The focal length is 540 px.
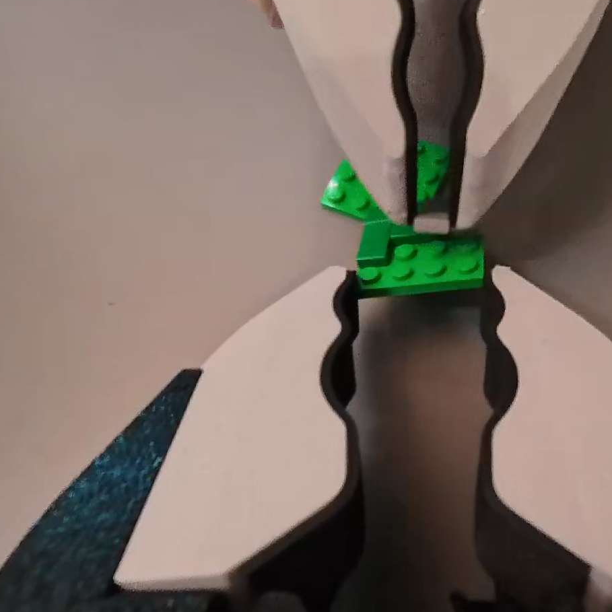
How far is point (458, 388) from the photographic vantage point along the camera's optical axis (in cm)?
14.2

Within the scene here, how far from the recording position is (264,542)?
6.8cm

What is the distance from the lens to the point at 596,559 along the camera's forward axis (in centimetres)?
5.8

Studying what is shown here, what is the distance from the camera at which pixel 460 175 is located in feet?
0.364

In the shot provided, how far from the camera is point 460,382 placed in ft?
0.467

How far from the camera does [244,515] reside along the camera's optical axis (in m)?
0.072

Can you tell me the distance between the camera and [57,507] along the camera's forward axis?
0.077m

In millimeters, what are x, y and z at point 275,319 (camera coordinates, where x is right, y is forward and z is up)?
(-5, 110, -3)

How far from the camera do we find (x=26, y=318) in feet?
0.603

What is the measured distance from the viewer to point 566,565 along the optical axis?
59 mm
